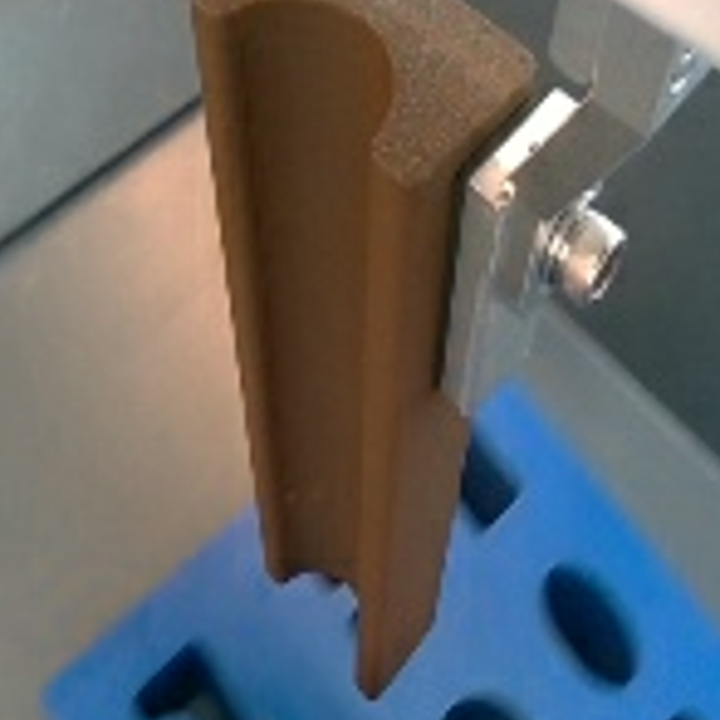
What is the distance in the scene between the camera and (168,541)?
0.362m

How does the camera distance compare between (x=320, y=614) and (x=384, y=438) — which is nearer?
(x=384, y=438)

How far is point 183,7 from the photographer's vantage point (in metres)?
0.491

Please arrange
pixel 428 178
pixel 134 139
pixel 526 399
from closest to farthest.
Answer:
1. pixel 428 178
2. pixel 526 399
3. pixel 134 139

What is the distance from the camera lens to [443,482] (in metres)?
0.164

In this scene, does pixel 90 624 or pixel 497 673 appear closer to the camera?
pixel 497 673

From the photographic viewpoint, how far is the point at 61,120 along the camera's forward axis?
0.444m

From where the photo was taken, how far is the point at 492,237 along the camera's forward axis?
108 mm

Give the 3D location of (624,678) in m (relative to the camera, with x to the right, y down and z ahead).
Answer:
(0.112, 0.102, 0.323)

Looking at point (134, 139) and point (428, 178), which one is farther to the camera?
point (134, 139)

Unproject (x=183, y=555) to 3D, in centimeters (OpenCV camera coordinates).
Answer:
(-8.4, 7.0, 36.0)

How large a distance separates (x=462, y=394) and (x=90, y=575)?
0.889 ft

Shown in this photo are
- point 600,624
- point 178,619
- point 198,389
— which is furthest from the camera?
point 198,389

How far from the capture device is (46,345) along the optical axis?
40.3 cm

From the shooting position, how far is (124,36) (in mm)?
468

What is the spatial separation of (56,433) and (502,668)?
0.233m

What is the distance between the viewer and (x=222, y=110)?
131 mm

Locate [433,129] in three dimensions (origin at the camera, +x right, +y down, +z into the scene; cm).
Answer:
(1.0, -2.4, 10.6)

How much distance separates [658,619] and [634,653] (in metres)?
0.017

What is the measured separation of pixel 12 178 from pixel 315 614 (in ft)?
0.870

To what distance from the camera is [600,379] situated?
442 millimetres

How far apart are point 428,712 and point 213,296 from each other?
8.67 inches
